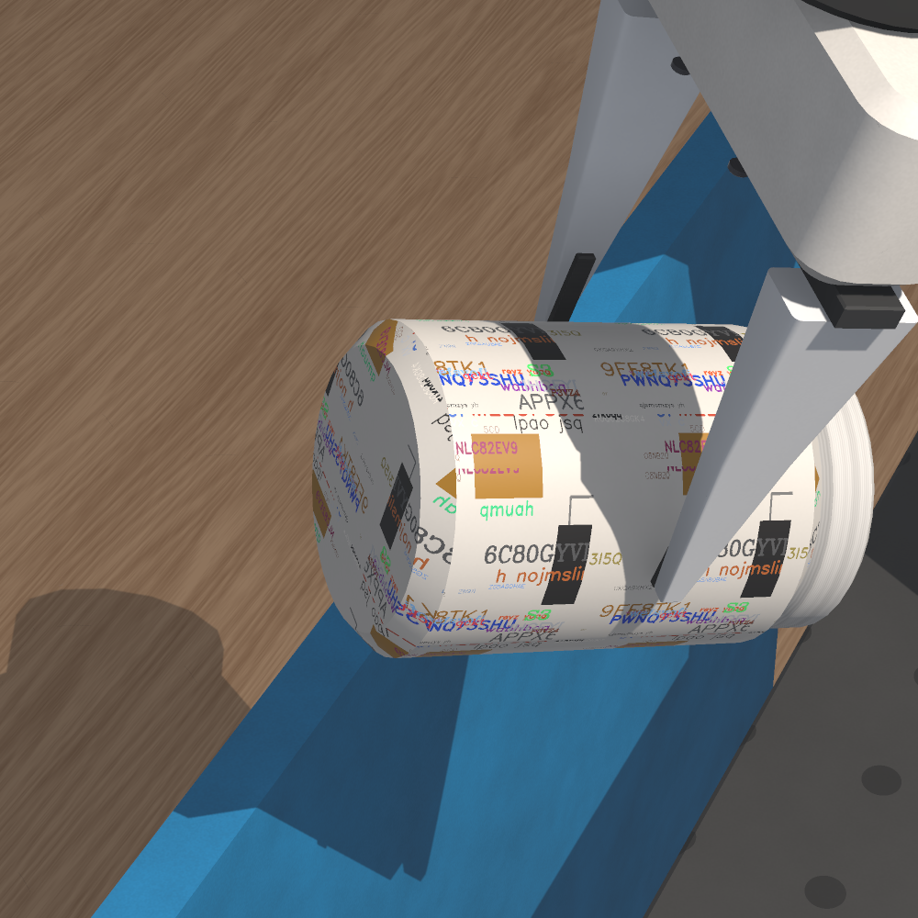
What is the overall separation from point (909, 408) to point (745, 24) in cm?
169.8

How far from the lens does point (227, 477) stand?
6.937ft

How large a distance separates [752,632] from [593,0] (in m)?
2.153

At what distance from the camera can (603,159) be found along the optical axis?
577 mm

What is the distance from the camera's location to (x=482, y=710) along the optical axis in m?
0.818

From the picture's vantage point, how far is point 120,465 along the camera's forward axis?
83.84 inches

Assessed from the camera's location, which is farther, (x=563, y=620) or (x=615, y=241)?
(x=615, y=241)

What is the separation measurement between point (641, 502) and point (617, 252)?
0.305 metres

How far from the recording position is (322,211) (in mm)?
2401

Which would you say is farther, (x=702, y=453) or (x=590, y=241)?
(x=590, y=241)

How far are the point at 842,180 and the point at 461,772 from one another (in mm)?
391

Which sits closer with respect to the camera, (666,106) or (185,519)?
(666,106)

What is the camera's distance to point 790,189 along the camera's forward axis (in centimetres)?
48.1

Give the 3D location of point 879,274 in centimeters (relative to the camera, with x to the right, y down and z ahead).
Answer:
(8.2, -3.6, 48.0)

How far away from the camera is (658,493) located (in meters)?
0.560

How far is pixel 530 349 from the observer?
565 mm

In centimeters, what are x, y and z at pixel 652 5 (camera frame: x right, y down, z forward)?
(4.2, -9.8, 53.1)

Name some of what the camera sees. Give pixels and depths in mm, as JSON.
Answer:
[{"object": "jar", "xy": [561, 491], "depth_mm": 550}]
